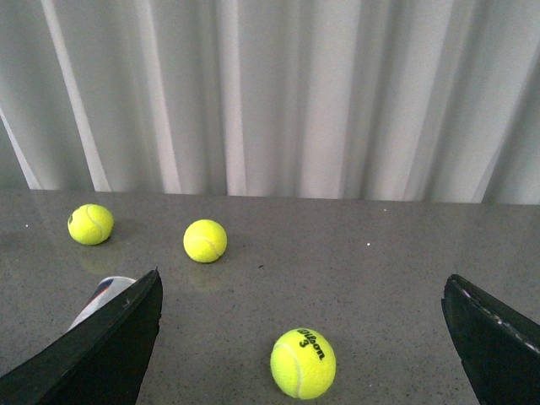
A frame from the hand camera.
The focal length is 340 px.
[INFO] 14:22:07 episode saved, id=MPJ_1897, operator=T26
what depth is the yellow ball located at <303, 364> at Around 32.3 cm.
Give me the range from the camera to the point at <382, 70>. Around 61.9 cm.
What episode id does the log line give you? MPJ_1897
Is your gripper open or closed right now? My gripper is open.
Let me know the depth of the point at <472, 26>. Around 56.8 cm.
Distance from camera: which is greater, the point at <509, 165> or the point at <316, 48>? The point at <509, 165>.
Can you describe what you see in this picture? Three yellow-green tennis balls and a partly hidden white cylindrical object rest on a dark grey speckled surface in front of a pale curtain, with two black gripper fingers at the lower edges.
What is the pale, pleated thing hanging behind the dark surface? A curtain
